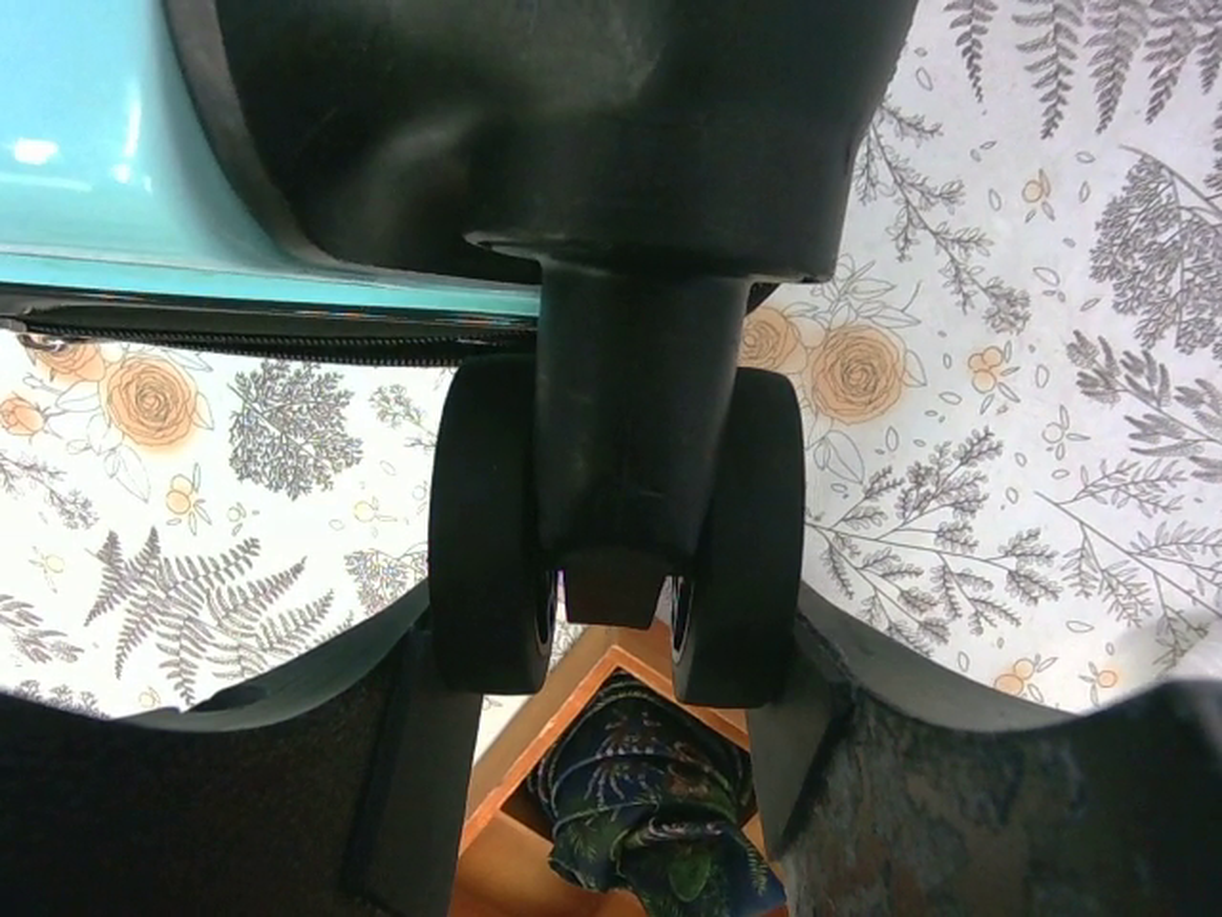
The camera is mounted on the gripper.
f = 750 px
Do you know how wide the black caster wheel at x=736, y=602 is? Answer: Around 1.4 cm.
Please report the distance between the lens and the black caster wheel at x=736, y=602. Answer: Around 10.2 cm.
